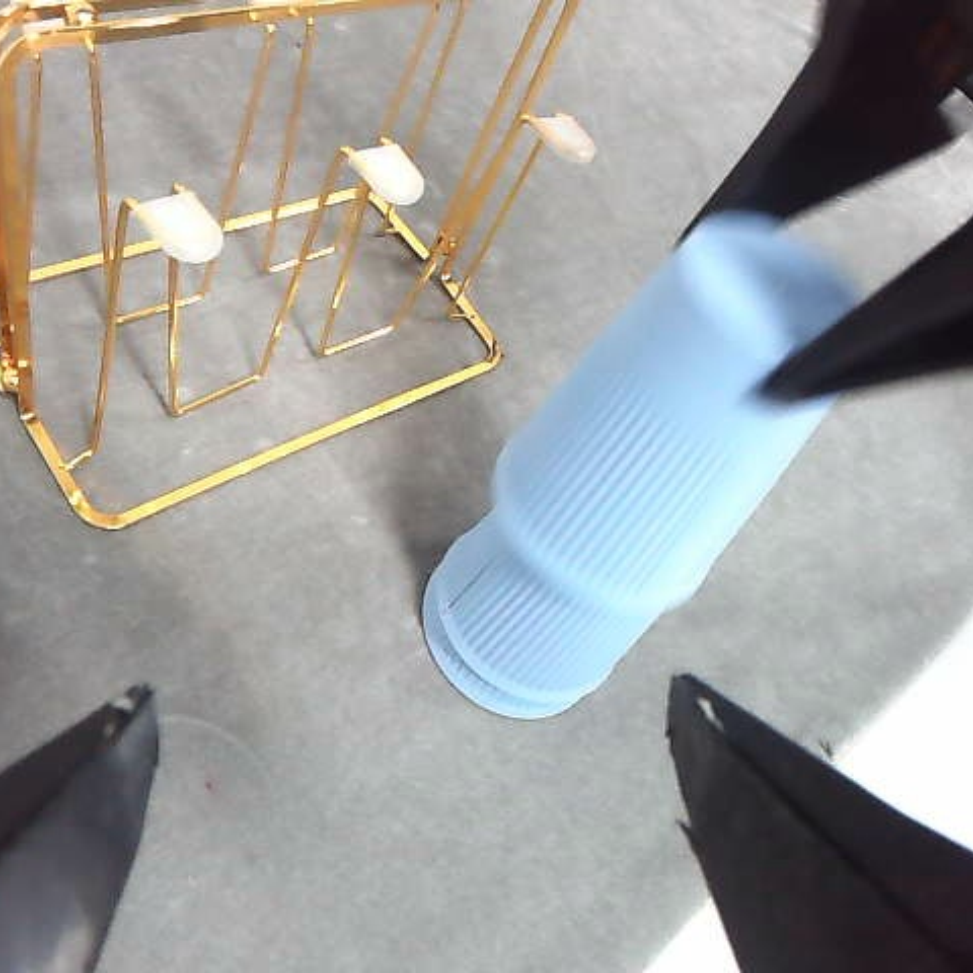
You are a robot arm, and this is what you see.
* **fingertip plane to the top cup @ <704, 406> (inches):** 6
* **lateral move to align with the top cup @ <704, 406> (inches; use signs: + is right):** 3
